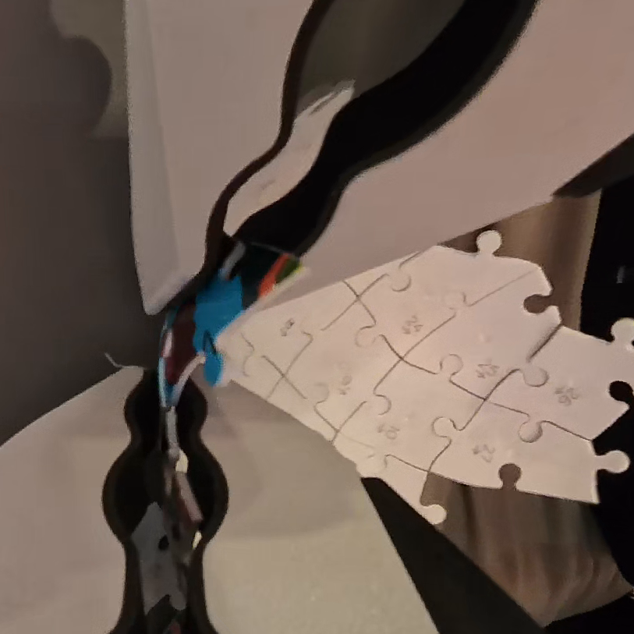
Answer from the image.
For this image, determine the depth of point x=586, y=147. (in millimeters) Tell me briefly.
Roughly 87 mm.
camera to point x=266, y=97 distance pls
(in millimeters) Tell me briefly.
81 mm, roughly.
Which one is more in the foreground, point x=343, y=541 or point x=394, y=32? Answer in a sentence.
I'd say point x=343, y=541.
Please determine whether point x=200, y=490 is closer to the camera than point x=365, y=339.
Yes.
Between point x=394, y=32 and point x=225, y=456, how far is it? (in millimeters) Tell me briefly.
Close to 152 mm.
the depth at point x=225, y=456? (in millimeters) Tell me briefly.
96 mm from the camera.
